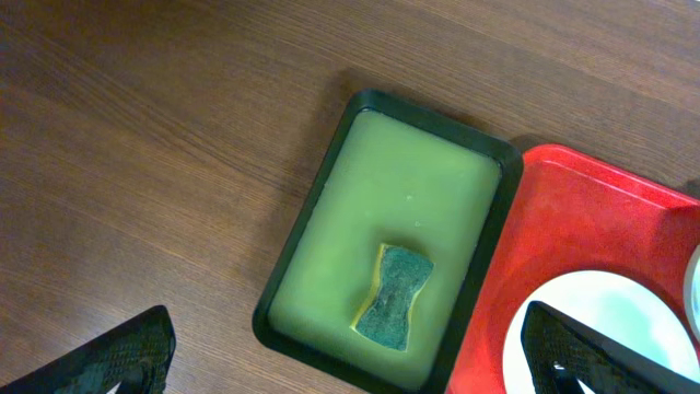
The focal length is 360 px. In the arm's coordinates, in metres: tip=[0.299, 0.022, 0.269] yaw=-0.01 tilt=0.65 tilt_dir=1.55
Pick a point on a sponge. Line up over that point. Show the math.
Sponge: at (401, 268)
Going straight down, the gripper lands at: (346, 282)
Gap right in the picture ~ 0.055 m
Gap up in the picture ~ 0.016 m
Picture right, in the arm's axes = (cos(yaw), sin(yaw)) = (cos(-0.01), sin(-0.01)) = (1.000, -0.010)
Picture up, in the arm's axes = (-sin(yaw), cos(yaw)) = (0.010, 1.000)
Move = gap right * picture right + gap up * picture up = 0.055 * (1.000, -0.010) + 0.016 * (0.010, 1.000) = (0.055, 0.015) m
Goal = tip + move = (0.299, 0.022) + (0.055, 0.015) = (0.354, 0.037) m
Length of the move = sqrt(0.055**2 + 0.015**2) = 0.057 m
Lined up already (within 0.02 m)? 0.057 >= 0.02, so no
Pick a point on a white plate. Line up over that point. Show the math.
White plate: at (596, 296)
Going straight down, the gripper lands at: (346, 282)
Gap right in the picture ~ 0.261 m
Gap up in the picture ~ -0.011 m
Picture right, in the arm's axes = (cos(yaw), sin(yaw)) = (cos(-0.01), sin(-0.01)) = (1.000, -0.010)
Picture up, in the arm's axes = (-sin(yaw), cos(yaw)) = (0.010, 1.000)
Move = gap right * picture right + gap up * picture up = 0.261 * (1.000, -0.010) + (-0.011) * (0.010, 1.000) = (0.261, -0.014) m
Goal = tip + move = (0.299, 0.022) + (0.261, -0.014) = (0.560, 0.008) m
Length of the move = sqrt(0.261**2 + (-0.014)**2) = 0.261 m
Lined up already (within 0.02 m)? 0.261 >= 0.02, so no
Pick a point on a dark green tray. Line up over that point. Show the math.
Dark green tray: at (370, 99)
Going straight down, the gripper lands at: (346, 282)
Gap right in the picture ~ 0.023 m
Gap up in the picture ~ 0.191 m
Picture right, in the arm's axes = (cos(yaw), sin(yaw)) = (cos(-0.01), sin(-0.01)) = (1.000, -0.010)
Picture up, in the arm's axes = (-sin(yaw), cos(yaw)) = (0.010, 1.000)
Move = gap right * picture right + gap up * picture up = 0.023 * (1.000, -0.010) + 0.191 * (0.010, 1.000) = (0.025, 0.191) m
Goal = tip + move = (0.299, 0.022) + (0.025, 0.191) = (0.324, 0.213) m
Length of the move = sqrt(0.025**2 + 0.191**2) = 0.193 m
Lined up already (within 0.02 m)? 0.193 >= 0.02, so no
